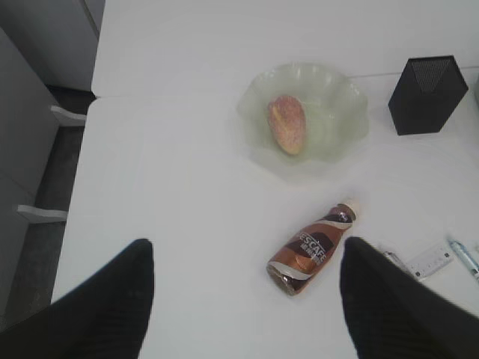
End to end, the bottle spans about 163 millimeters.
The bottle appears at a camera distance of 493 millimeters.
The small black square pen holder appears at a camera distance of 585 millimeters.
